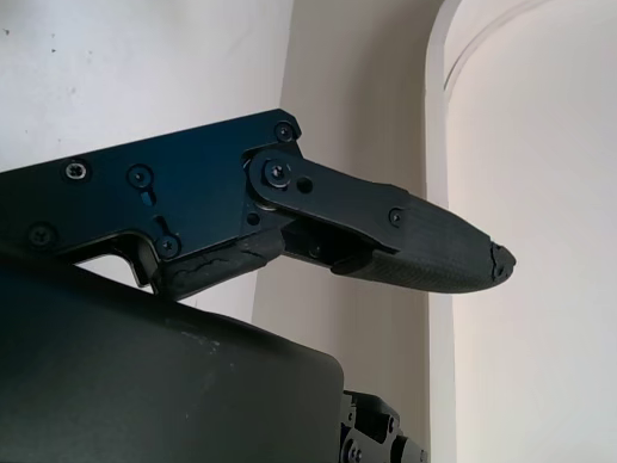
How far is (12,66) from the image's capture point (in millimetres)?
276

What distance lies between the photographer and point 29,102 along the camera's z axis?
290mm

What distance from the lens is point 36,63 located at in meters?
0.294

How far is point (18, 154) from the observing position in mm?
284

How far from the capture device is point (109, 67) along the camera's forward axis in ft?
1.229

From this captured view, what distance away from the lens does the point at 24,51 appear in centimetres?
28.5

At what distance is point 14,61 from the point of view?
0.911ft
